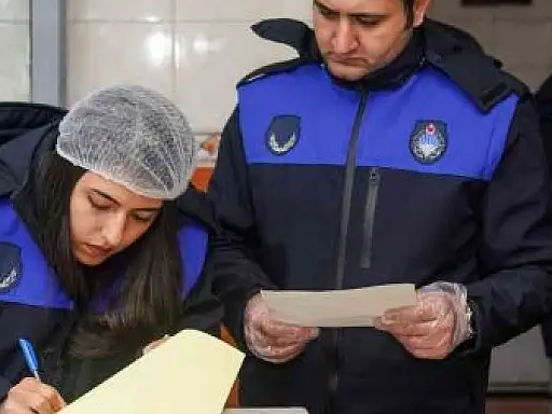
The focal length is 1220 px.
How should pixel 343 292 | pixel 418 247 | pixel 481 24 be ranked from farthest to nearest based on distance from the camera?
pixel 481 24 > pixel 418 247 > pixel 343 292

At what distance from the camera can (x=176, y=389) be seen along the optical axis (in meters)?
1.78

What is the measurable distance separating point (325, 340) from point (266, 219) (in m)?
0.27

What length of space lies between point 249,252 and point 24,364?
1.85 ft

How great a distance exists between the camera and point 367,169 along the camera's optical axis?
234cm

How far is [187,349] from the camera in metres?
1.86

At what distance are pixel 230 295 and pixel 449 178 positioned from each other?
471mm

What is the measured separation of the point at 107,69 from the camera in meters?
3.53

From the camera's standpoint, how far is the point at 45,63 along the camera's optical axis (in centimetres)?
340

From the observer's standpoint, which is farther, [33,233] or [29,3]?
[29,3]

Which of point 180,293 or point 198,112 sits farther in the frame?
point 198,112

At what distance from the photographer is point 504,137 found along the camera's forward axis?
235cm

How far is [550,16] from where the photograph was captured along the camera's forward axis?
620cm

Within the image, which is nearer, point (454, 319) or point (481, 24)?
point (454, 319)

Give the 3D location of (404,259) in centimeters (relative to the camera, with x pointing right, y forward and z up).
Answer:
(24, 231, -10)

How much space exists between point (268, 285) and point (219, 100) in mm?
1317

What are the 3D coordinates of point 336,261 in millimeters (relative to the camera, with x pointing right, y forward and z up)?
(116, 2339, -104)

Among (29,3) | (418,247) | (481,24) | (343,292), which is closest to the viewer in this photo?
(343,292)

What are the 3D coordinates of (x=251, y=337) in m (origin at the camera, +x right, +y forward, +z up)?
(-0.04, 2.24, -0.24)

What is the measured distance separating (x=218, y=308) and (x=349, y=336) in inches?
10.5

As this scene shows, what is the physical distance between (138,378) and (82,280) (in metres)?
0.35

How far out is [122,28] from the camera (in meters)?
3.52

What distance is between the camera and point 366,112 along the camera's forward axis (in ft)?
7.82
